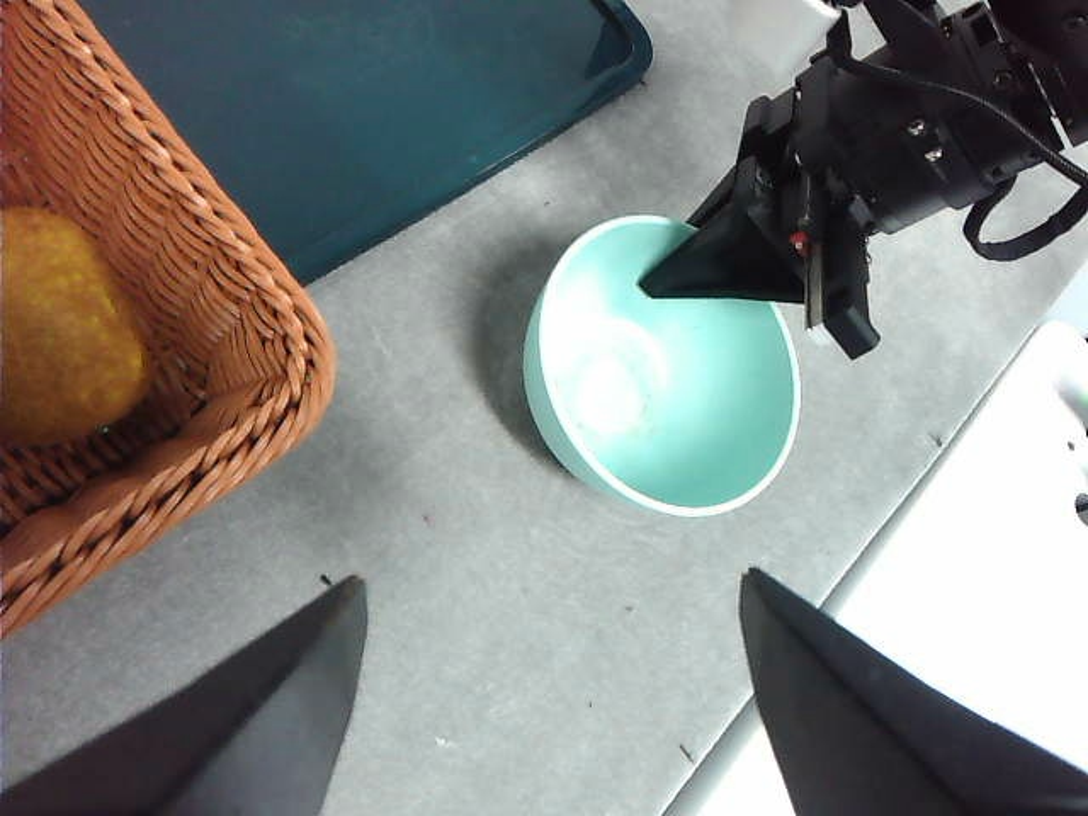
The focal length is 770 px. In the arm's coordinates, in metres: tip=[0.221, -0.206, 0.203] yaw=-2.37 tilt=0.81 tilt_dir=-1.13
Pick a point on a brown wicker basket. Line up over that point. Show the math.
Brown wicker basket: at (223, 376)
Where the gripper would land: (402, 674)
Offset right in the image ≈ -0.072 m
Offset up in the image ≈ 0.092 m
Image right, in the arm's axes = (cos(yaw), sin(yaw)) = (cos(-2.37), sin(-2.37)) = (-0.717, -0.697)
Image up, in the arm's axes = (-sin(yaw), cos(yaw)) = (0.697, -0.717)
Move = offset right · image right + offset up · image up = -0.072 · (-0.717, -0.697) + 0.092 · (0.697, -0.717) = (0.116, -0.016) m
Goal = tip + move = (0.221, -0.206) + (0.116, -0.016) = (0.337, -0.222) m
Length of the move = √(0.116² + (-0.016)²) = 0.117 m
Lined up before the move (within 0.02 m)? 0.117 ≥ 0.02, so no
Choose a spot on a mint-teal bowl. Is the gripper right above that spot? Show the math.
Mint-teal bowl: at (680, 383)
Where the gripper would land: (402, 674)
Offset right in the image ≈ 0.121 m
Offset up in the image ≈ 0.131 m
Image right, in the arm's axes = (cos(yaw), sin(yaw)) = (cos(-2.37), sin(-2.37)) = (-0.717, -0.697)
Image up, in the arm's axes = (-sin(yaw), cos(yaw)) = (0.697, -0.717)
Move = offset right · image right + offset up · image up = 0.121 · (-0.717, -0.697) + 0.131 · (0.697, -0.717) = (0.005, -0.178) m
Goal = tip + move = (0.221, -0.206) + (0.005, -0.178) = (0.226, -0.384) m
Length of the move = √(0.005² + (-0.178)²) = 0.178 m
Lined up (within 0.02 m)? 0.178 ≥ 0.02, so no
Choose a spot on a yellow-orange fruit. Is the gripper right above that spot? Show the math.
Yellow-orange fruit: at (60, 332)
Where the gripper would land: (402, 674)
Offset right in the image ≈ -0.113 m
Offset up in the image ≈ 0.088 m
Image right, in the arm's axes = (cos(yaw), sin(yaw)) = (cos(-2.37), sin(-2.37)) = (-0.717, -0.697)
Image up, in the arm's axes = (-sin(yaw), cos(yaw)) = (0.697, -0.717)
Move = offset right · image right + offset up · image up = -0.113 · (-0.717, -0.697) + 0.088 · (0.697, -0.717) = (0.142, 0.016) m
Goal = tip + move = (0.221, -0.206) + (0.142, 0.016) = (0.363, -0.190) m
Length of the move = √(0.142² + 0.016²) = 0.143 m
Lined up (within 0.02 m)? 0.143 ≥ 0.02, so no
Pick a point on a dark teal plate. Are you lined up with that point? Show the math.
Dark teal plate: at (376, 102)
Where the gripper would land: (402, 674)
Offset right in the image ≈ -0.032 m
Offset up in the image ≈ 0.239 m
Image right, in the arm's axes = (cos(yaw), sin(yaw)) = (cos(-2.37), sin(-2.37)) = (-0.717, -0.697)
Image up, in the arm's axes = (-sin(yaw), cos(yaw)) = (0.697, -0.717)
Move = offset right · image right + offset up · image up = -0.032 · (-0.717, -0.697) + 0.239 · (0.697, -0.717) = (0.190, -0.149) m
Goal = tip + move = (0.221, -0.206) + (0.190, -0.149) = (0.411, -0.355) m
Length of the move = √(0.190² + (-0.149)²) = 0.241 m
Lined up (within 0.02 m)? 0.241 ≥ 0.02, so no
